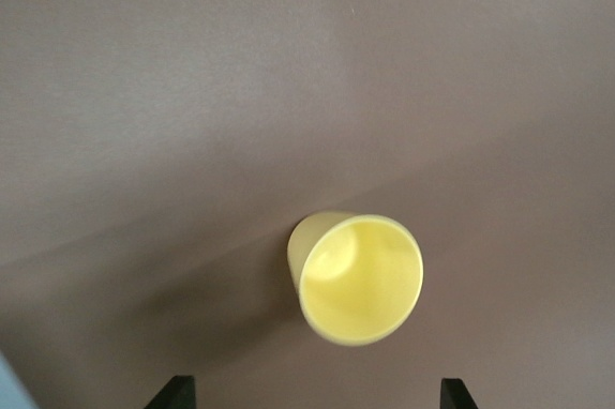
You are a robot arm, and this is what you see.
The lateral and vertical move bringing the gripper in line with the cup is 1.7 cm right and 2.2 cm up.
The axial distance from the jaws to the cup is 14.2 cm.
